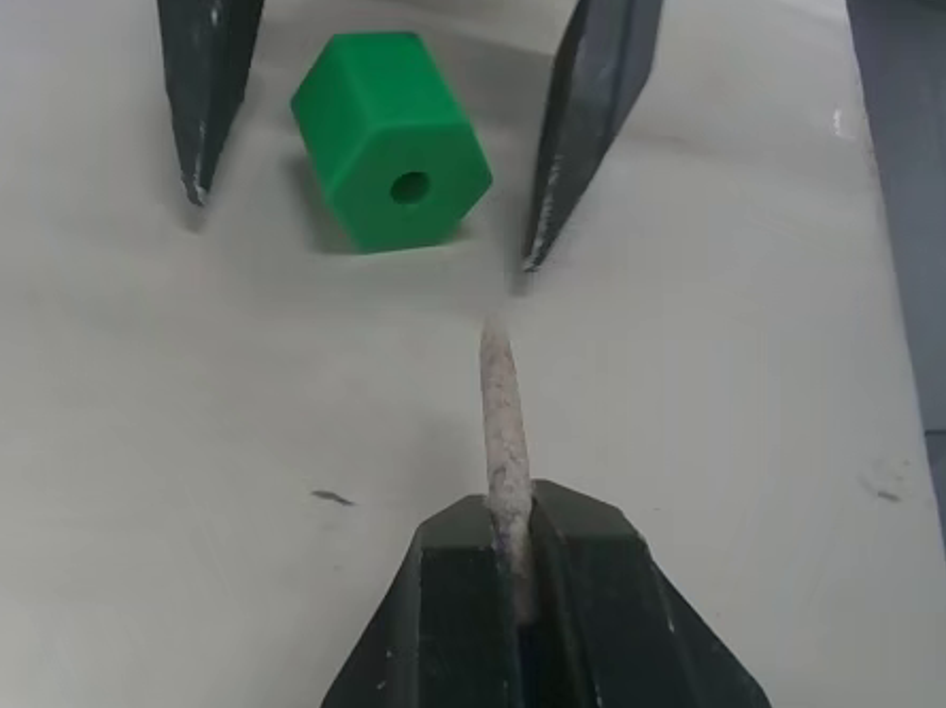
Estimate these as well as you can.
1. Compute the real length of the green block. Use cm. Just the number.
4.1
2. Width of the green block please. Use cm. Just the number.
2.8
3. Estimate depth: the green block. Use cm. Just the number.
14.3
